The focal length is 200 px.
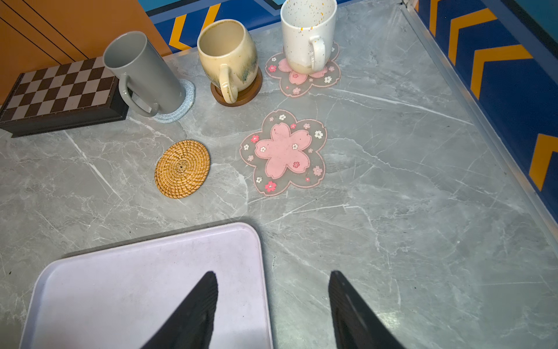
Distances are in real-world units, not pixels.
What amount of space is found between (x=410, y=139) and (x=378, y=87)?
10.7cm

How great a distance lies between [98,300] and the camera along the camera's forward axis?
0.998ft

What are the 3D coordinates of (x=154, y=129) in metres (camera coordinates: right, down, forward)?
(-0.249, -0.079, 0.411)

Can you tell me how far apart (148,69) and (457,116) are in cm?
51.0

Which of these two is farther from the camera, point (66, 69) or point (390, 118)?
point (66, 69)

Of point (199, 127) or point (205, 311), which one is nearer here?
point (205, 311)

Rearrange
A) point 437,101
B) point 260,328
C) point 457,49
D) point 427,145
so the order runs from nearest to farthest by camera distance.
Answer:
point 260,328
point 427,145
point 437,101
point 457,49

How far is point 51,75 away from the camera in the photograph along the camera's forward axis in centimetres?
47.8

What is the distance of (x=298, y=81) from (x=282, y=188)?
0.676 feet

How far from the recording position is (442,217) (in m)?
0.267

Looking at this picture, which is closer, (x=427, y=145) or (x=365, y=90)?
(x=427, y=145)

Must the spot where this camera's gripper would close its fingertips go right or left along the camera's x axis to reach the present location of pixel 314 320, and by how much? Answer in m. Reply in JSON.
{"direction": "right", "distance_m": 0.052}

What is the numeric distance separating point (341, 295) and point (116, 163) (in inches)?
18.62

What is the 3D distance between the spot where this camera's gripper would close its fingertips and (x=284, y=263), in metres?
0.200

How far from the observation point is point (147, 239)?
1.078 feet

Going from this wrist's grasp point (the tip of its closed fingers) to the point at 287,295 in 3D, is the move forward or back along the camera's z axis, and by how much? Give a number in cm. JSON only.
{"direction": "forward", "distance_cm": 17.1}

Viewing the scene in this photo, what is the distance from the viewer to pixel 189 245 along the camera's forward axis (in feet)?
1.017

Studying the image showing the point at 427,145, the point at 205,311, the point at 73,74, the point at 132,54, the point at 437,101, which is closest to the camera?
the point at 205,311

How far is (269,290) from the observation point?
0.894 ft

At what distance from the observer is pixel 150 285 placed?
0.299 m

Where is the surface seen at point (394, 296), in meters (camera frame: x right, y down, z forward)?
(0.154, 0.148, 0.246)

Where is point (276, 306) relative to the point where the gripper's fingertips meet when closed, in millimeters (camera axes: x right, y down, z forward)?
(4, 120, 169)

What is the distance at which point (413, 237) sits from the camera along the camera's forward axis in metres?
0.265

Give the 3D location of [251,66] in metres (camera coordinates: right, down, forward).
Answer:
(-0.038, -0.169, 0.341)

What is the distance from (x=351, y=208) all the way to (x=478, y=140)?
0.215m

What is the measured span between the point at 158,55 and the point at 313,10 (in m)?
0.287

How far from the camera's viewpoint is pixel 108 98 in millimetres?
413
